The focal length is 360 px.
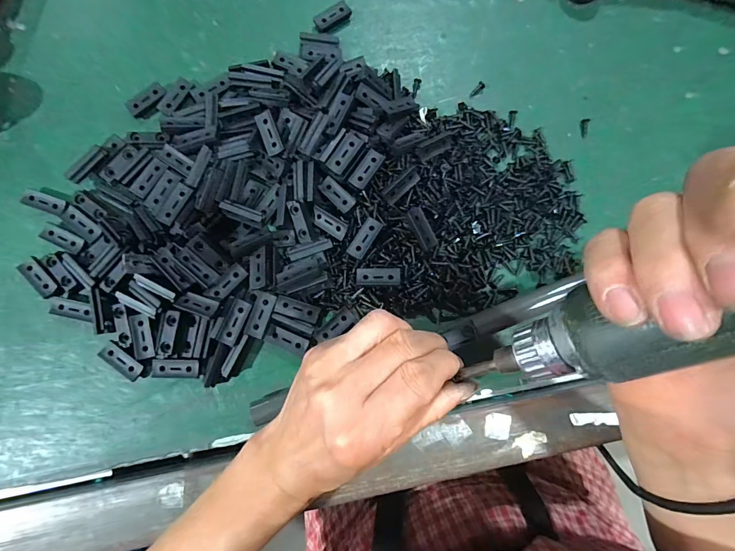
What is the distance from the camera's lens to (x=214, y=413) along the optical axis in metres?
0.284

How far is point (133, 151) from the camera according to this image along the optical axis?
29.9 centimetres

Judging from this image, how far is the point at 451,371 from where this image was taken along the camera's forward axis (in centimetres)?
19.3

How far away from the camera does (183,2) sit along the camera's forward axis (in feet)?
1.090

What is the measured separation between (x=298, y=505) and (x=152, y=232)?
8.73 inches

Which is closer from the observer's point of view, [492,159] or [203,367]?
[203,367]

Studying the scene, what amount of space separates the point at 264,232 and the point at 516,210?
217 mm

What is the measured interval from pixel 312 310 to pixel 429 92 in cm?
23.0

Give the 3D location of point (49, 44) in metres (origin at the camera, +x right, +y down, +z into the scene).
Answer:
(-0.282, -0.205, 0.321)

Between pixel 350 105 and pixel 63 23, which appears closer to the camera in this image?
pixel 350 105

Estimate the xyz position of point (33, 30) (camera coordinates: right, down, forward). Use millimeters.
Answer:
(-298, -218, 323)

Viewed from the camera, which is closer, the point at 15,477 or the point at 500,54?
the point at 15,477

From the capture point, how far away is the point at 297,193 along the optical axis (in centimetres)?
29.4

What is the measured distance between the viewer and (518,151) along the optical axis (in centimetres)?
33.1

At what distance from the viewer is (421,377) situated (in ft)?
0.590

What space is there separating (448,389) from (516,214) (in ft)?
0.608

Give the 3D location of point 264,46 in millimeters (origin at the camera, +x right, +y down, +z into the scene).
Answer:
(-95, -211, 333)

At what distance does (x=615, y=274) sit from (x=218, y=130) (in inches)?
11.60

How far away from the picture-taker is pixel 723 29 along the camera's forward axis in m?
0.367

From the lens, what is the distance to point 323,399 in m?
0.179

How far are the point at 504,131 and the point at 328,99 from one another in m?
0.163
